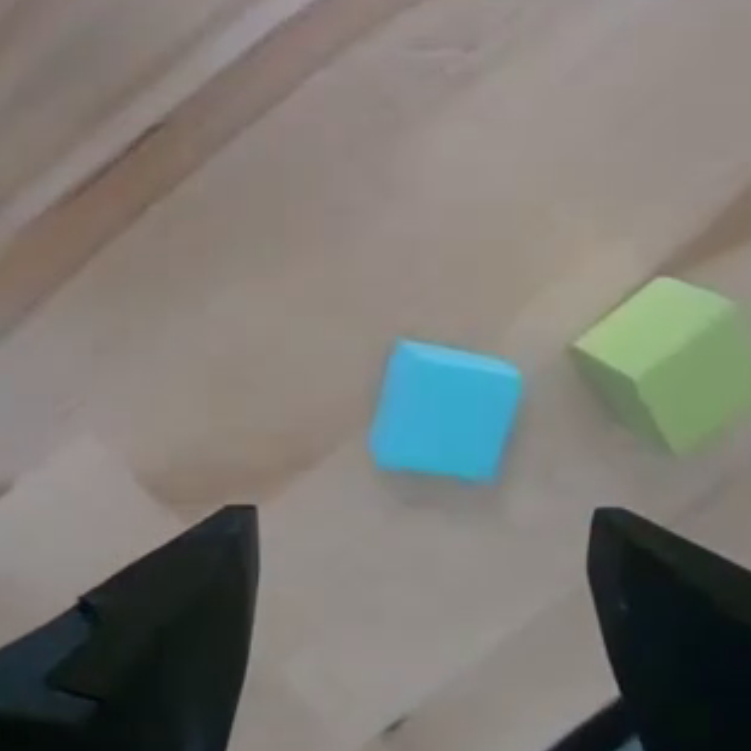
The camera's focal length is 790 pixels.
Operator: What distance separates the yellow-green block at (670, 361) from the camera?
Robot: 18.2 centimetres
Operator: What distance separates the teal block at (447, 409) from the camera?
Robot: 19.9 centimetres
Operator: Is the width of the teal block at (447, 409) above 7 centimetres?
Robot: no
